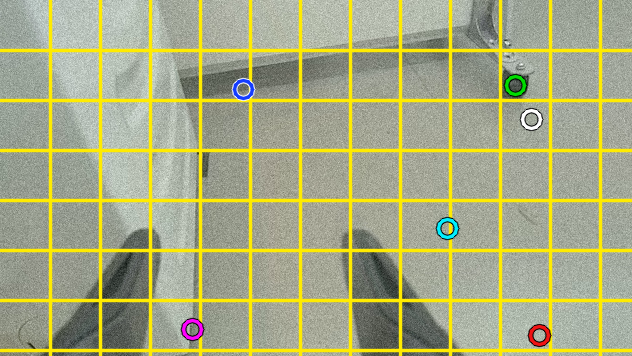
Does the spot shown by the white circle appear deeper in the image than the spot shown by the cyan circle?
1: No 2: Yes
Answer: 2
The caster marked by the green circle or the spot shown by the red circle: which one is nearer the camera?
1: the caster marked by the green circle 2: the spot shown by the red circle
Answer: 2
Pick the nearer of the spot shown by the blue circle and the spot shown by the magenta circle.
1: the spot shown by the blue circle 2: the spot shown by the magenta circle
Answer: 2
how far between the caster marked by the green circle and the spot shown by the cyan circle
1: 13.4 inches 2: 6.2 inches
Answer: 1
